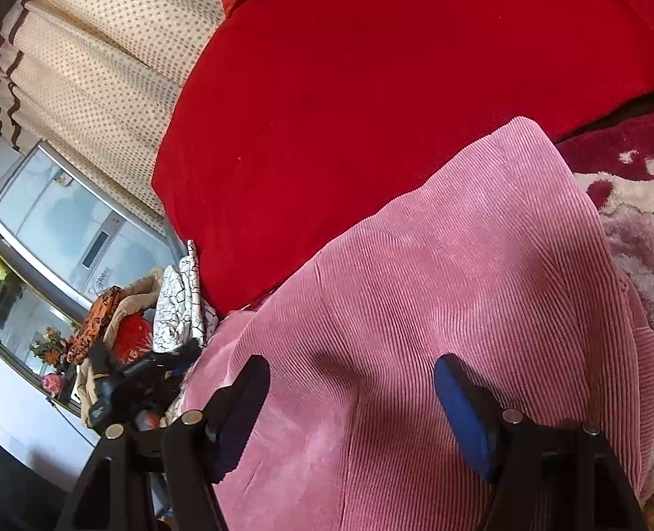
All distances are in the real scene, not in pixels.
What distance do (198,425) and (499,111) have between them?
32.3 centimetres

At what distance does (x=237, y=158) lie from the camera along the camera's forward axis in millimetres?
502

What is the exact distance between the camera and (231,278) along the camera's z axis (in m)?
0.645

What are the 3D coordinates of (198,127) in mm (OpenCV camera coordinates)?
(-293, -311, 553)

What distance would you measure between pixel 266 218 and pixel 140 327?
624mm

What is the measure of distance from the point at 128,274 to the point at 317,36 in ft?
4.021

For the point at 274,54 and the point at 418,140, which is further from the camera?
the point at 274,54

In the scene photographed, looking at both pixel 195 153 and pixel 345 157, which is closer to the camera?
pixel 345 157

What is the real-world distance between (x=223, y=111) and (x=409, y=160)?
387mm

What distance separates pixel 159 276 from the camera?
96.4cm

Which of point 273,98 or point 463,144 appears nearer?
point 463,144

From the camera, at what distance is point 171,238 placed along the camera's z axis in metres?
1.152

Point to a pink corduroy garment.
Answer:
(464, 288)

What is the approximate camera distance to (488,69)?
0.208 metres

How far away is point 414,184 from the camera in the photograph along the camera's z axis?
316 mm

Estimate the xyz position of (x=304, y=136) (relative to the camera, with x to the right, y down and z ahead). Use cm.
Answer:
(-3.5, -18.7, 39.2)

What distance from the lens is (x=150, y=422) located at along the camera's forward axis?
25.6 cm

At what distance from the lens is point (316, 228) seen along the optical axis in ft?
1.420
